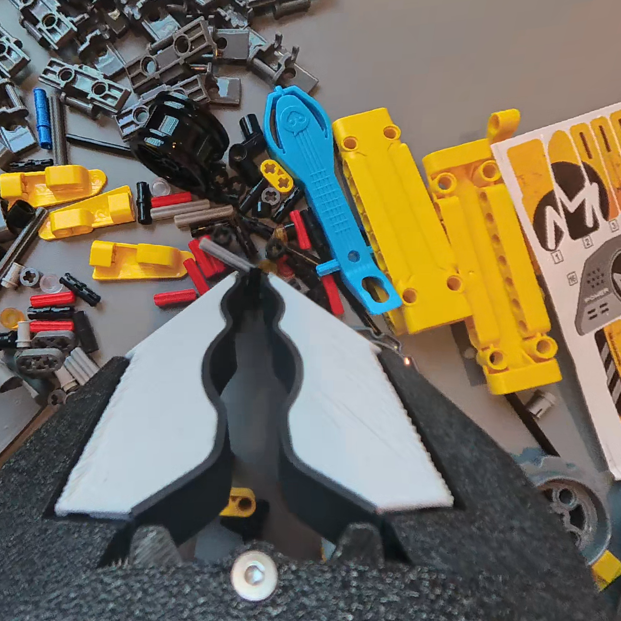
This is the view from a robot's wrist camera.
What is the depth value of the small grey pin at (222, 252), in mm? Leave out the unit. 148
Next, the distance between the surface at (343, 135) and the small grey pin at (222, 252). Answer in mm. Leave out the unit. 66
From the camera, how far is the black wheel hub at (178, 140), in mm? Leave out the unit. 131
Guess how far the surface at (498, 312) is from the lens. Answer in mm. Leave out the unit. 156
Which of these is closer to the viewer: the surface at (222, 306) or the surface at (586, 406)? surface at (222, 306)
